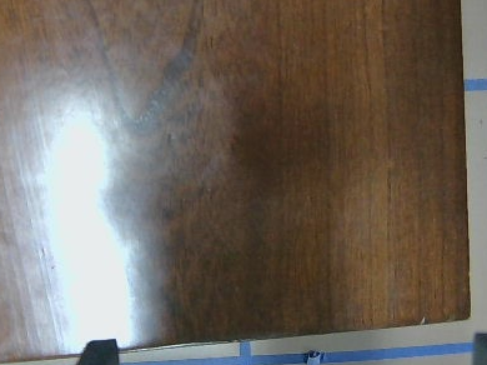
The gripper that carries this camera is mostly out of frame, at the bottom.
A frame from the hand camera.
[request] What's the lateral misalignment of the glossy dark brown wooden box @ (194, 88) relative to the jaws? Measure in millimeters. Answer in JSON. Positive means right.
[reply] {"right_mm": -39}
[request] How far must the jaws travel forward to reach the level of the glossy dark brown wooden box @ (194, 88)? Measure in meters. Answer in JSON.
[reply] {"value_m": 0.128}
